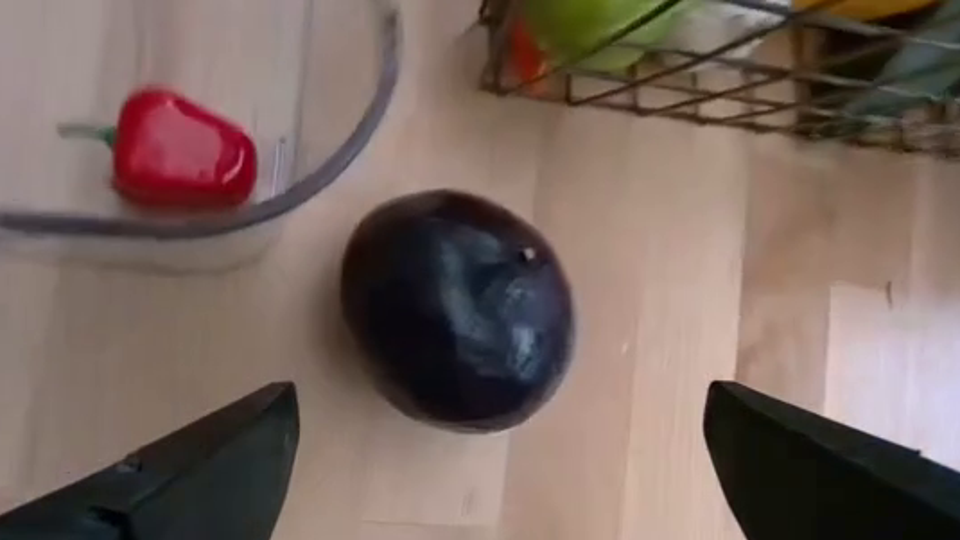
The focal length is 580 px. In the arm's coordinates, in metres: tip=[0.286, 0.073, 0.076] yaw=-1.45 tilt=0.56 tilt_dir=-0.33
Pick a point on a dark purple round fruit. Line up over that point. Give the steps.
Dark purple round fruit: pixel (458, 309)
Going straight down, the gripper lands at: (444, 420)
Error right in the picture ≈ 0.001 m
Error up in the picture ≈ 0.026 m
Picture right, in the arm's axes = (cos(yaw), sin(yaw)) = (cos(-1.45), sin(-1.45)) = (0.121, -0.993)
Picture up, in the arm's axes = (-sin(yaw), cos(yaw)) = (0.993, 0.121)
Move = error right * picture right + error up * picture up = 0.001 * (0.121, -0.993) + 0.026 * (0.993, 0.121) = (0.026, 0.002) m
Goal = tip + move = (0.286, 0.073) + (0.026, 0.002) = (0.312, 0.075) m
Length of the move = sqrt(0.026^2 + 0.002^2) = 0.026 m
Lined up before the move (within 0.02 m)? 0.026 >= 0.02, so no
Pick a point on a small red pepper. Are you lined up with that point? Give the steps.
Small red pepper: pixel (185, 153)
Going straight down, the gripper lands at: (444, 420)
Error right in the picture ≈ -0.066 m
Error up in the picture ≈ 0.068 m
Picture right, in the arm's axes = (cos(yaw), sin(yaw)) = (cos(-1.45), sin(-1.45)) = (0.121, -0.993)
Picture up, in the arm's axes = (-sin(yaw), cos(yaw)) = (0.993, 0.121)
Move = error right * picture right + error up * picture up = -0.066 * (0.121, -0.993) + 0.068 * (0.993, 0.121) = (0.060, 0.074) m
Goal = tip + move = (0.286, 0.073) + (0.060, 0.074) = (0.346, 0.147) m
Length of the move = sqrt(0.060^2 + 0.074^2) = 0.095 m
Lined up (within 0.02 m)? 0.095 >= 0.02, so no
